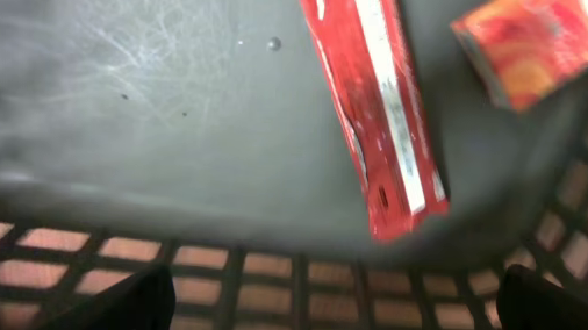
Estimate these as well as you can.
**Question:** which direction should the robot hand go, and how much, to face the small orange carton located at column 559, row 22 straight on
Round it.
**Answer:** 11 cm right and 5 cm up

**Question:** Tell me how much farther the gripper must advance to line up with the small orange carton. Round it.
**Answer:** roughly 11 cm

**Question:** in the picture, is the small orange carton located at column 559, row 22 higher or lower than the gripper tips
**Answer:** higher

